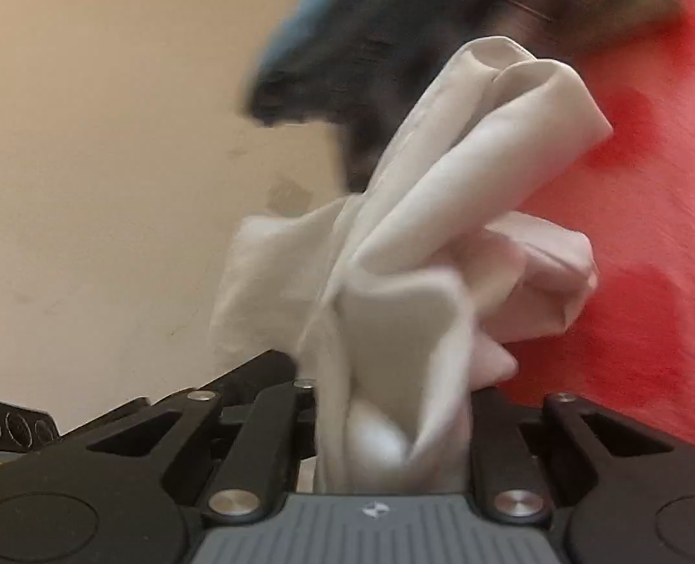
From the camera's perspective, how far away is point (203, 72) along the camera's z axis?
36.26 inches

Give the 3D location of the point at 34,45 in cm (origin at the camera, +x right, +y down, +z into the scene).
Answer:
(-64.6, -47.1, 73.2)

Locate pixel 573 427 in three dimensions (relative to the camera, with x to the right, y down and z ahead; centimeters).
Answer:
(4.0, 2.6, 7.6)

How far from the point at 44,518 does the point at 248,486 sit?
3.2cm

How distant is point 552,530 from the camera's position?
56 mm

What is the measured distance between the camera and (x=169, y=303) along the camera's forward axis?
885mm

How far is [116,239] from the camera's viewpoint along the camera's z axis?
0.836m

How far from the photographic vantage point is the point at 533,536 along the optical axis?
5.4cm

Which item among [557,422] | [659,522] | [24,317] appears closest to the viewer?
[659,522]

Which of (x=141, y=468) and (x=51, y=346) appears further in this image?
(x=51, y=346)

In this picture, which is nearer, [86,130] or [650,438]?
[650,438]

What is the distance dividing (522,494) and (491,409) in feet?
0.082

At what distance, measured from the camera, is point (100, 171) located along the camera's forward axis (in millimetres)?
820

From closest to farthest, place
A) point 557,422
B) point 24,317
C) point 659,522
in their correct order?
1. point 659,522
2. point 557,422
3. point 24,317

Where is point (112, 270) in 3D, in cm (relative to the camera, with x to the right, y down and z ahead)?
(-44.6, -1.9, 83.2)

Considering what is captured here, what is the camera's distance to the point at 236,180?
3.154ft

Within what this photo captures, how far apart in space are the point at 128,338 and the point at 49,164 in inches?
14.52

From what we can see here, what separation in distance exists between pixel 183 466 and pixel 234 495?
0.049 ft

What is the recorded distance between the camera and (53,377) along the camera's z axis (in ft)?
2.501

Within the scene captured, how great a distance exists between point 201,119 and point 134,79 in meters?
0.171

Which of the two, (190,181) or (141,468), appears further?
(190,181)

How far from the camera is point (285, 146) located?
1.018 meters

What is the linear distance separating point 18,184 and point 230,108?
1.552 ft
